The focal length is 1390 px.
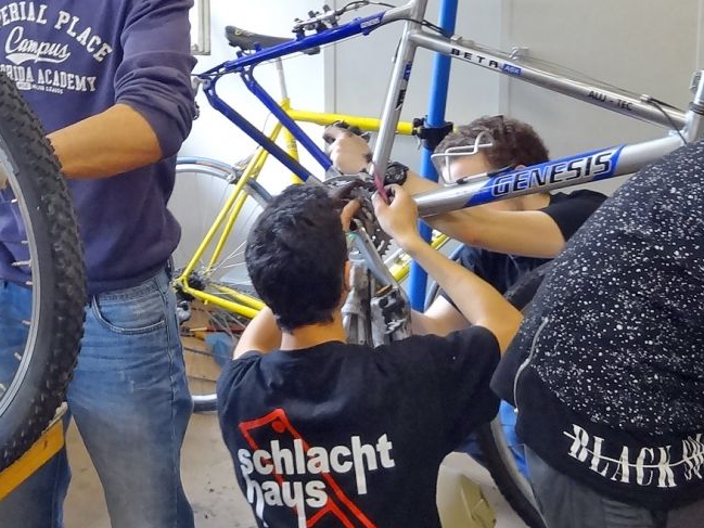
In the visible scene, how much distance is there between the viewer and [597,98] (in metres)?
2.71

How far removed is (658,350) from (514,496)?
1.31 metres

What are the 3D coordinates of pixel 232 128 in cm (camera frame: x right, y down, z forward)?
(-36, -41, 418)

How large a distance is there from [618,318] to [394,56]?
1.89 metres

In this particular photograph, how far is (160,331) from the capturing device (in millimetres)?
1817

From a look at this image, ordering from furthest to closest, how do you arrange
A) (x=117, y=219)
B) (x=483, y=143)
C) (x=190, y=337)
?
1. (x=190, y=337)
2. (x=483, y=143)
3. (x=117, y=219)

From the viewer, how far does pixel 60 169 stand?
1.43 metres

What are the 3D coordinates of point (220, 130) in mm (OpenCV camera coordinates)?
(-398, -404, 4164)

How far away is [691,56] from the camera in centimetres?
338

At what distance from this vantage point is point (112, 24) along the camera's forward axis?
66.8 inches

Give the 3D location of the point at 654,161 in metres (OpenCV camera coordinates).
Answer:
(0.55, -0.19, 2.61)

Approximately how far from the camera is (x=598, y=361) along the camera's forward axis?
5.26 ft

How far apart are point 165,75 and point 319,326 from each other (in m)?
0.47

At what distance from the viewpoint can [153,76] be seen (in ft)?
5.30

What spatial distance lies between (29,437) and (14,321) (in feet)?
1.11

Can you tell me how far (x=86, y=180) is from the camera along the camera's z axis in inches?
66.2

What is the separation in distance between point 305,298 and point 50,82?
0.45 metres

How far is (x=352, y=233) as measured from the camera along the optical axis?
2.83 metres

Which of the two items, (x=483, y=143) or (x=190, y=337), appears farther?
(x=190, y=337)

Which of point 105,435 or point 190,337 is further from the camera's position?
point 190,337

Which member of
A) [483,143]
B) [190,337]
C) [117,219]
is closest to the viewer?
[117,219]

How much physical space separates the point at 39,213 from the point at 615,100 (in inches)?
62.1
